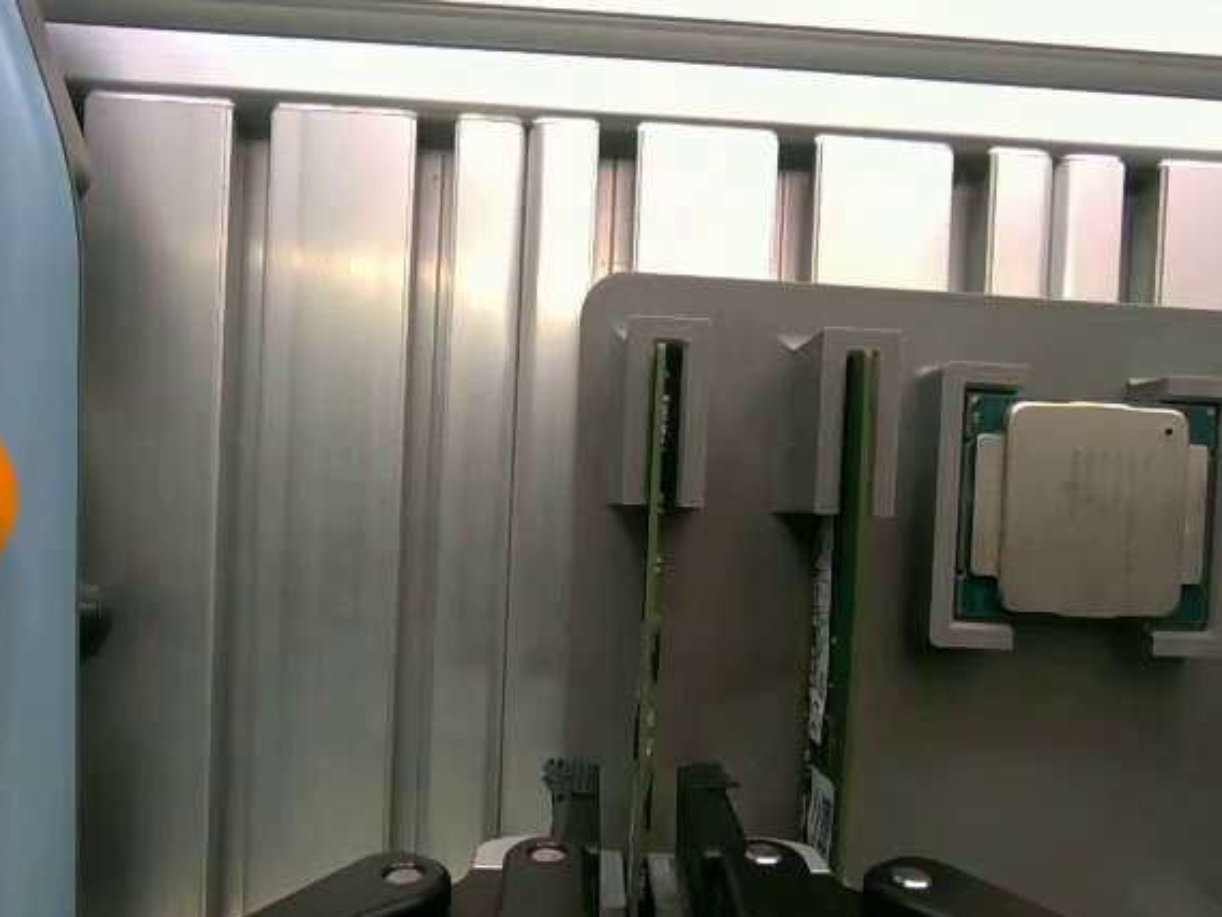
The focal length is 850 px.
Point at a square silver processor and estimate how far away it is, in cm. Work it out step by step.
Pixel: (1094, 477)
Edge pixels: (1089, 617), (1098, 405)
Apparent size = sqrt((1098 - 1089)**2 + (617 - 405)**2) = 212 px
Real size ~ 4.3 cm
Depth = focal length * real size / apparent size = 850 * 4.3 / 212 = 17.2 cm
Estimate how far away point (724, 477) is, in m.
0.180
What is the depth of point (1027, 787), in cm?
18.4
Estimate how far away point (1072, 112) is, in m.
0.190
